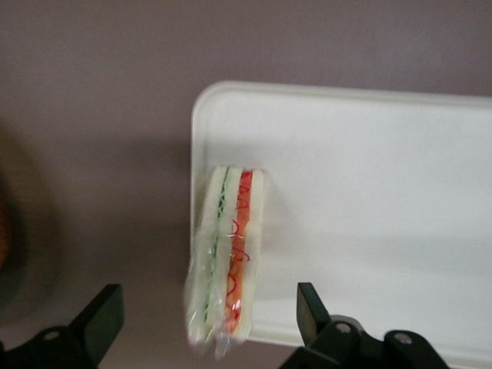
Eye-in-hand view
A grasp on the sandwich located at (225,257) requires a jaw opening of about 5.3cm.
